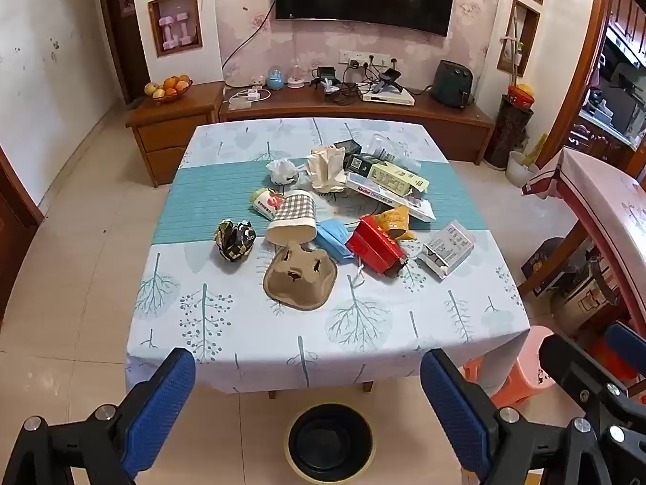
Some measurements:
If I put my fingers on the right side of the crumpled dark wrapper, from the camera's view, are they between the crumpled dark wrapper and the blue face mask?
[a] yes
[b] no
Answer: a
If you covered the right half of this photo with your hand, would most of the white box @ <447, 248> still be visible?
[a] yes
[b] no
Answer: b
